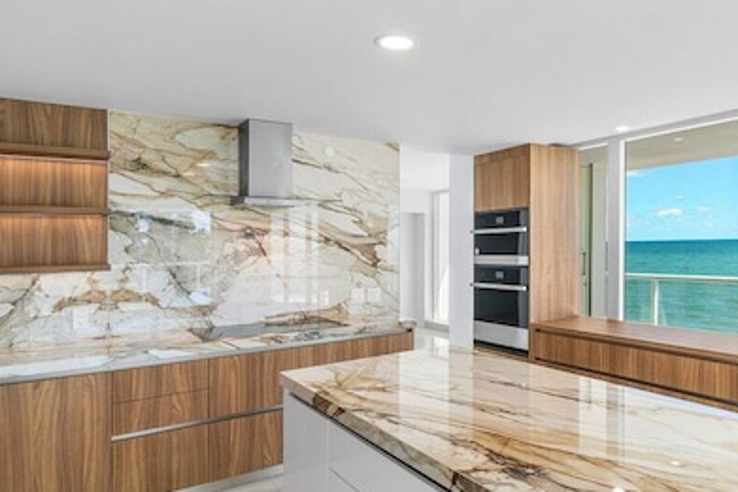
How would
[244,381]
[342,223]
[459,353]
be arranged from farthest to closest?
1. [342,223]
2. [244,381]
3. [459,353]

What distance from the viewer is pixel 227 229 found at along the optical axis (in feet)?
13.3

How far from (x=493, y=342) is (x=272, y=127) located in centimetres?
256

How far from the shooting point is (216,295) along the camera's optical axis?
13.2ft

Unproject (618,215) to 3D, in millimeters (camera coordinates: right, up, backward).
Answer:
(1978, 239, -4145)

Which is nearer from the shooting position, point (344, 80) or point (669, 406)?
point (669, 406)

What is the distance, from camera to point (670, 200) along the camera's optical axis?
4.11m

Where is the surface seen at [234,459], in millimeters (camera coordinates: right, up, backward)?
(-769, -1269, -3428)

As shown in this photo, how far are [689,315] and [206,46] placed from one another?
4088 millimetres

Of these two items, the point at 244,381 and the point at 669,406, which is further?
the point at 244,381

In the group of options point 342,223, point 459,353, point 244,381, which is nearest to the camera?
point 459,353

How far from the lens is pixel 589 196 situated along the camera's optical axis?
15.0 feet

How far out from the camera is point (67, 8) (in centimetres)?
219

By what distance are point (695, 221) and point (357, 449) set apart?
3.60 meters

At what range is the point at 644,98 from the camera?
10.1ft

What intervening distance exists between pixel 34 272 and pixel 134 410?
0.99m

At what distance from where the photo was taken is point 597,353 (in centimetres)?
364

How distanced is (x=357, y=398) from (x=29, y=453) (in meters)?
1.93

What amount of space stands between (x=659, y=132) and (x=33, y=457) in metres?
4.31

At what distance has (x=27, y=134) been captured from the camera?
3.52 meters

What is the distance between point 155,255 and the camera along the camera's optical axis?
386cm

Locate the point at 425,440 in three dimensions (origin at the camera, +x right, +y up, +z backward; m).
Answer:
(0.16, -0.52, -1.48)

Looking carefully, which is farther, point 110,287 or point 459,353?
point 110,287
